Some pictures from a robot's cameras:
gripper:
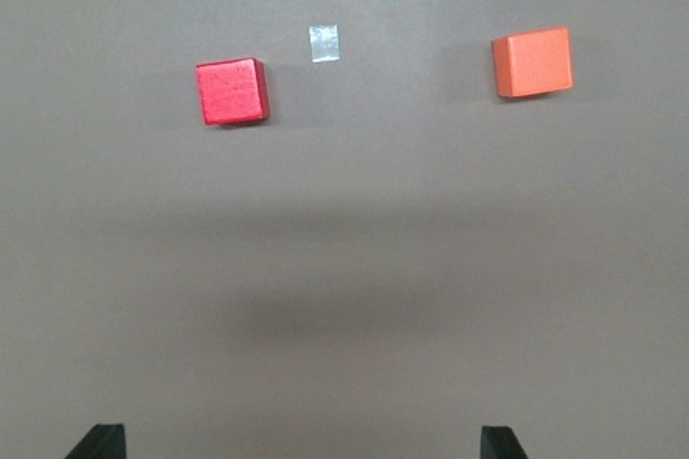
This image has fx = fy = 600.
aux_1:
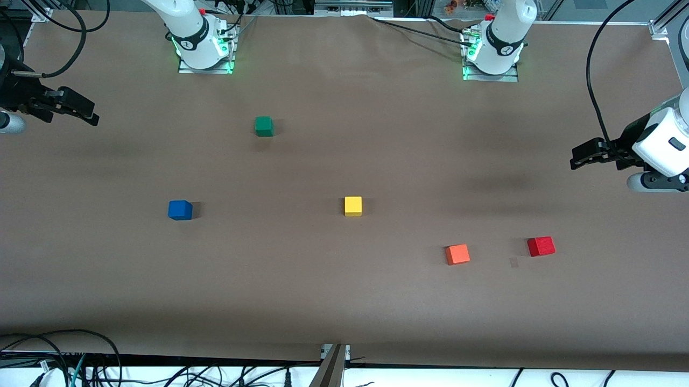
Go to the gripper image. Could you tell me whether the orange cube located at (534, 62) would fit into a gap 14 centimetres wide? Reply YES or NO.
YES.
